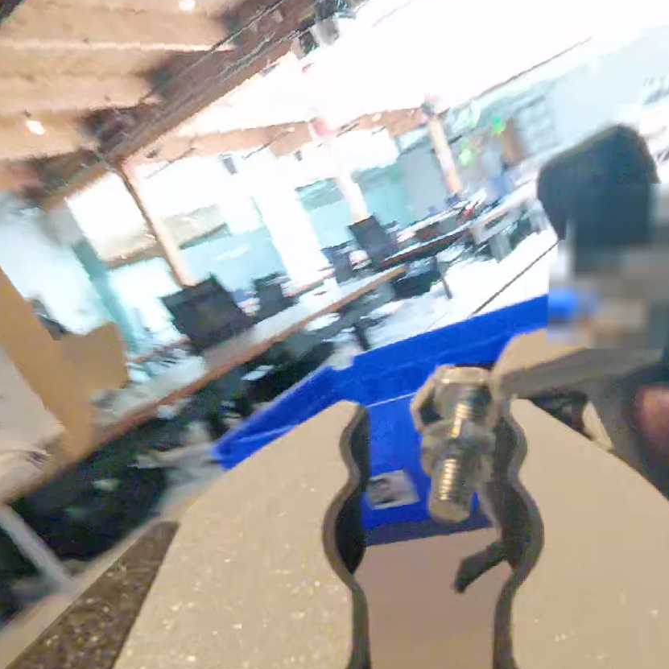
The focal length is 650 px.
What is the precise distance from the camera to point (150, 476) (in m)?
2.588

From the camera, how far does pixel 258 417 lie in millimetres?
607

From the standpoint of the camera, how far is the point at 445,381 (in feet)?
0.515

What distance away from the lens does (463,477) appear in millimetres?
135
